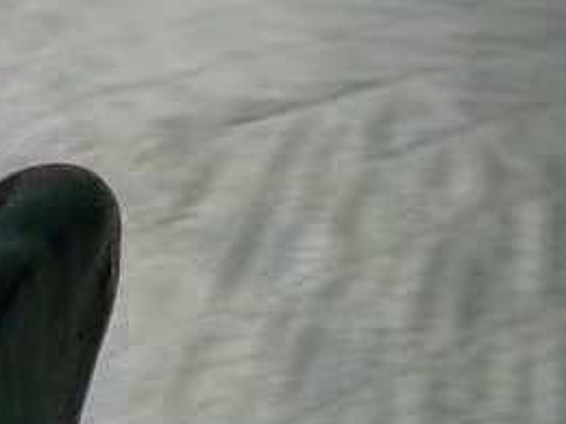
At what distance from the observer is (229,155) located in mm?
711

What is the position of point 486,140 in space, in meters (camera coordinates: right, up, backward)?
(0.171, 0.060, -0.727)

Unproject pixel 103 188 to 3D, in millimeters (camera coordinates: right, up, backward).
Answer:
(-20, 3, -100)

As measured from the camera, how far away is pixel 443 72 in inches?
31.87

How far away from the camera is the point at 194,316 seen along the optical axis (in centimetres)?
57.7

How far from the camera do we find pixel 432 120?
74.9 centimetres

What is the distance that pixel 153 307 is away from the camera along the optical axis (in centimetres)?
58.3

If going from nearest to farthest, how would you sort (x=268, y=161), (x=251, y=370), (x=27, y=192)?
(x=27, y=192), (x=251, y=370), (x=268, y=161)

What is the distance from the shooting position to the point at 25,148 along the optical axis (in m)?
0.719

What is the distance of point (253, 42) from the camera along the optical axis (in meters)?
0.849

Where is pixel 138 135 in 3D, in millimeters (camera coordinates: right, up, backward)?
(-118, 63, -732)

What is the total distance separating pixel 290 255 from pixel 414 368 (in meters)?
0.127

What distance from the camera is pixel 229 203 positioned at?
66.5cm

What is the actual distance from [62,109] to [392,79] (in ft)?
0.964

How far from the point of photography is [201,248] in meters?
0.627

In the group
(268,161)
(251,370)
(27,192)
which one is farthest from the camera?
(268,161)

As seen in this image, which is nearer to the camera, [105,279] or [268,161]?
[105,279]

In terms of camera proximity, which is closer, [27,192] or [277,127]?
[27,192]

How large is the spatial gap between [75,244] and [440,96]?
0.718m

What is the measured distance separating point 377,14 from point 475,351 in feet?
1.483

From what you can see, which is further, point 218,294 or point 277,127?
point 277,127

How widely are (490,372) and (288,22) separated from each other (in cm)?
46.4

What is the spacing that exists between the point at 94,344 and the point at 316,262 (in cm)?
51.8
